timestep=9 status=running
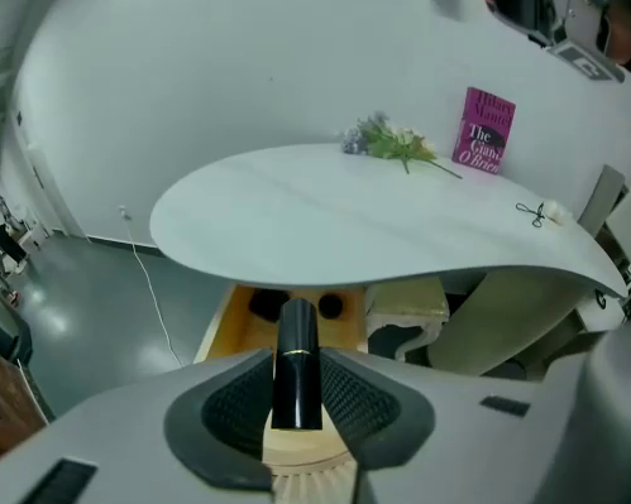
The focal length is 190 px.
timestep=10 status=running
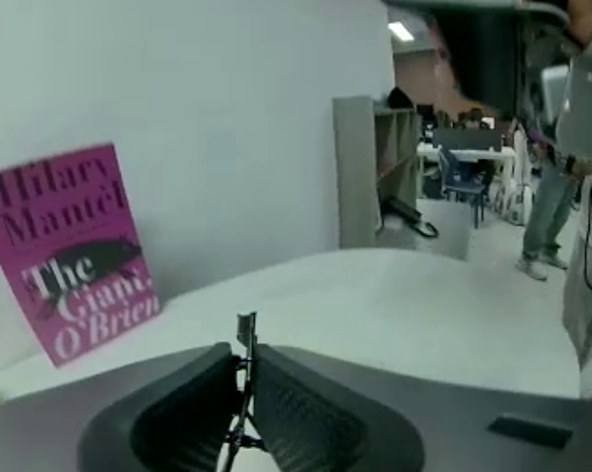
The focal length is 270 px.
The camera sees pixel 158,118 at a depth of 0.36 metres.
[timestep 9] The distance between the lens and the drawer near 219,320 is 0.25 metres.
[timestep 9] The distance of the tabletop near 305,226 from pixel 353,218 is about 0.06 metres.
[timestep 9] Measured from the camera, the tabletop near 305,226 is 0.21 metres away.
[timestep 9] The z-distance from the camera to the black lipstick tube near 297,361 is 0.11 metres.
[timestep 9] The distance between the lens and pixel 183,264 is 0.16 metres.
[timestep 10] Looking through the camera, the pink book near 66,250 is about 0.23 metres away.
